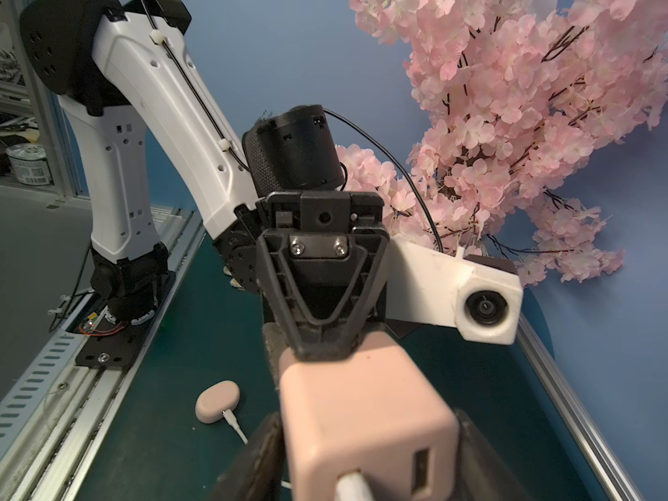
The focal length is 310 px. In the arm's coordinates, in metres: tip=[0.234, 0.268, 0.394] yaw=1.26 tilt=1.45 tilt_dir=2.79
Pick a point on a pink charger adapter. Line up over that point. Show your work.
Pink charger adapter: at (361, 418)
Spot straight below the gripper: (361, 433)
Offset right in the picture ≈ -0.005 m
Offset up in the picture ≈ -0.006 m (measured parallel to the ground, though from here the point appears above the landing spot)
Picture right, in the arm's axes = (cos(yaw), sin(yaw)) = (cos(1.26), sin(1.26)) = (0.306, 0.952)
Picture up, in the arm's axes = (-sin(yaw), cos(yaw)) = (-0.952, 0.306)
Move = offset right × picture right + offset up × picture up = -0.005 × (0.306, 0.952) + (-0.006) × (-0.952, 0.306) = (0.004, -0.007) m
New position = tip + move = (0.234, 0.268) + (0.004, -0.007) = (0.238, 0.261) m
Distance to move = √(0.004² + (-0.007)²) = 0.008 m
Lined up to begin with (within 0.02 m)? 0.008 < 0.02, so yes
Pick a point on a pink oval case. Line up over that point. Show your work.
Pink oval case: at (218, 402)
Spot straight below the gripper: (361, 433)
Offset right in the picture ≈ -0.109 m
Offset up in the picture ≈ 0.211 m
Picture right, in the arm's axes = (cos(yaw), sin(yaw)) = (cos(1.26), sin(1.26)) = (0.306, 0.952)
Picture up, in the arm's axes = (-sin(yaw), cos(yaw)) = (-0.952, 0.306)
Move = offset right × picture right + offset up × picture up = -0.109 × (0.306, 0.952) + 0.211 × (-0.952, 0.306) = (-0.234, -0.039) m
New position = tip + move = (0.234, 0.268) + (-0.234, -0.039) = (0.000, 0.229) m
Distance to move = √((-0.234)² + (-0.039)²) = 0.237 m
Lined up to begin with (within 0.02 m)? 0.237 ≥ 0.02, so no
